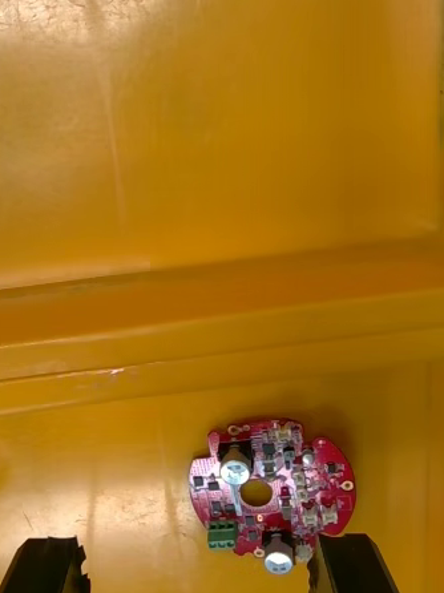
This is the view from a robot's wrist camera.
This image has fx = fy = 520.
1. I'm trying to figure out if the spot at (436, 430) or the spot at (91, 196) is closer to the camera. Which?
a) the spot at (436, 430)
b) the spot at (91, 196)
b
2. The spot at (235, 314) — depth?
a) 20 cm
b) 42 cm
a
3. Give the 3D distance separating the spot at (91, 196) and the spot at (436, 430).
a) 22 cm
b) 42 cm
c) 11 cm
a
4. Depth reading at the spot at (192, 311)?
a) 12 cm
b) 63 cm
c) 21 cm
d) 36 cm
c
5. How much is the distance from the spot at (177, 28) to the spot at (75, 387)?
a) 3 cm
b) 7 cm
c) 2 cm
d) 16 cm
d
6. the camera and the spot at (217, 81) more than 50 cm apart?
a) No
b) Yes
a
